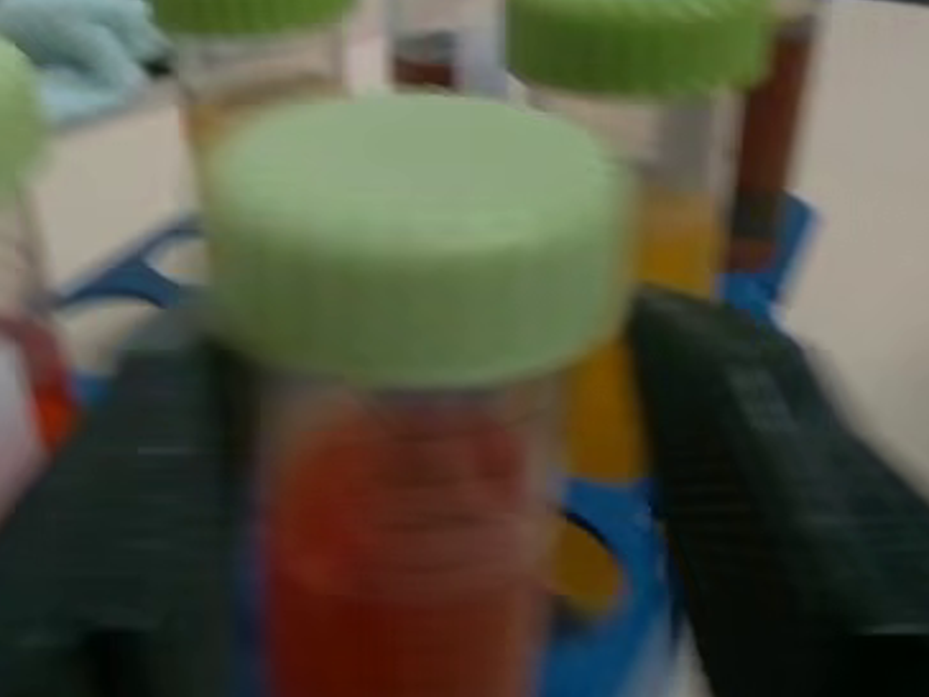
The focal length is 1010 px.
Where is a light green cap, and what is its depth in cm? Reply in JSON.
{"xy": [407, 241], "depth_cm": 7.7}
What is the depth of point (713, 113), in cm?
13.0
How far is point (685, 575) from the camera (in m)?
0.082
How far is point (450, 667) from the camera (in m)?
0.103
